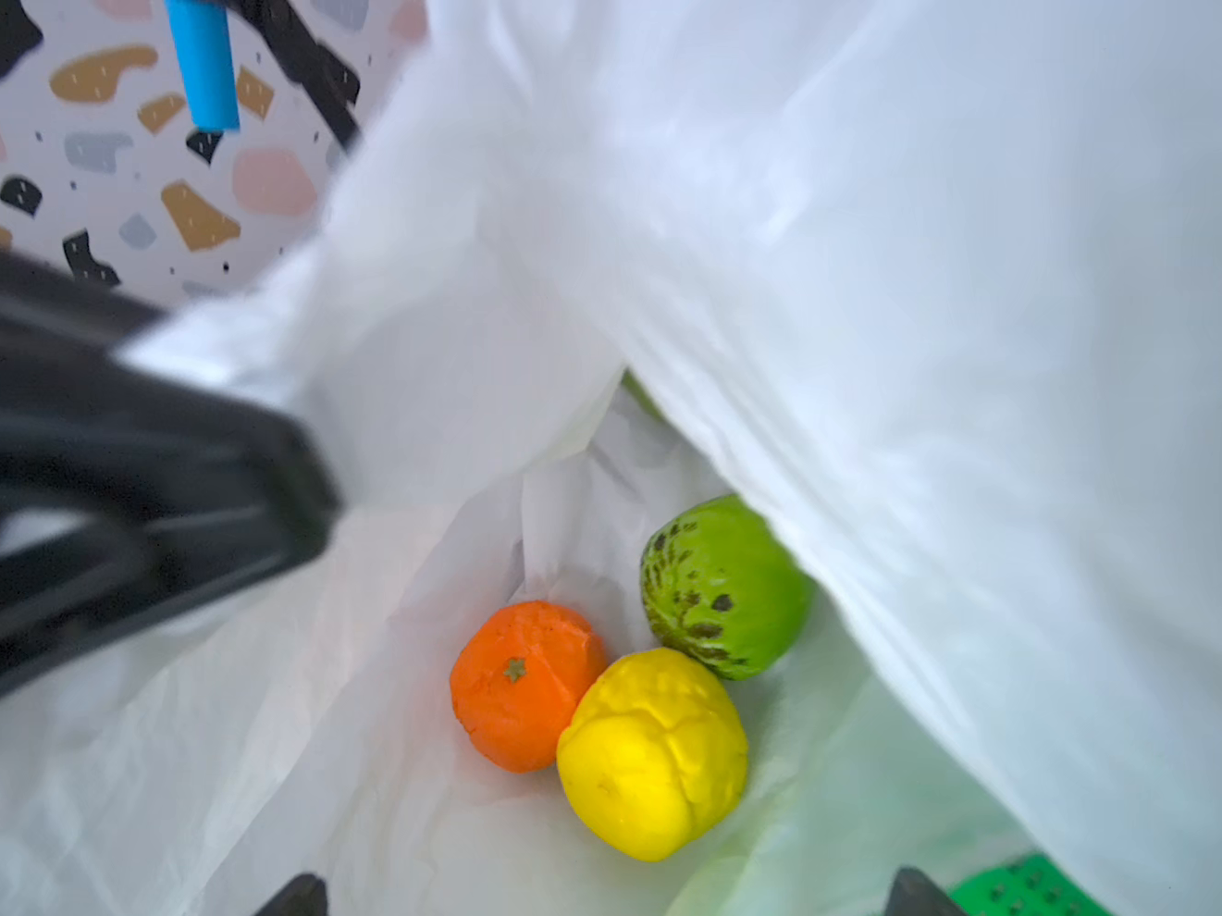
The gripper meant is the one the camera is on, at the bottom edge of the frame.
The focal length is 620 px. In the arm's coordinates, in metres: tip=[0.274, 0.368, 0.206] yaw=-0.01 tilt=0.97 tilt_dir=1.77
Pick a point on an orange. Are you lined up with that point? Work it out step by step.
Orange: at (531, 661)
Where the gripper would land, going straight down: (719, 893)
Offset right in the picture ≈ -0.071 m
Offset up in the picture ≈ 0.082 m
Picture right, in the arm's axes = (cos(yaw), sin(yaw)) = (cos(-0.01), sin(-0.01)) = (1.000, -0.010)
Picture up, in the arm's axes = (-sin(yaw), cos(yaw)) = (0.010, 1.000)
Move = offset right × picture right + offset up × picture up = -0.071 × (1.000, -0.010) + 0.082 × (0.010, 1.000) = (-0.070, 0.083) m
Goal = tip + move = (0.274, 0.368) + (-0.070, 0.083) = (0.204, 0.451) m
Length of the move = √((-0.070)² + 0.083²) = 0.109 m
Lined up (within 0.02 m)? 0.109 ≥ 0.02, so no
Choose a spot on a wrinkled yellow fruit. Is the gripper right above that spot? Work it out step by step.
Wrinkled yellow fruit: at (654, 753)
Where the gripper would land, going straight down: (719, 893)
Offset right in the picture ≈ -0.016 m
Offset up in the picture ≈ 0.041 m
Picture right, in the arm's axes = (cos(yaw), sin(yaw)) = (cos(-0.01), sin(-0.01)) = (1.000, -0.010)
Picture up, in the arm's axes = (-sin(yaw), cos(yaw)) = (0.010, 1.000)
Move = offset right × picture right + offset up × picture up = -0.016 × (1.000, -0.010) + 0.041 × (0.010, 1.000) = (-0.016, 0.041) m
Goal = tip + move = (0.274, 0.368) + (-0.016, 0.041) = (0.258, 0.409) m
Length of the move = √((-0.016)² + 0.041²) = 0.044 m
Lined up (within 0.02 m)? 0.044 ≥ 0.02, so no
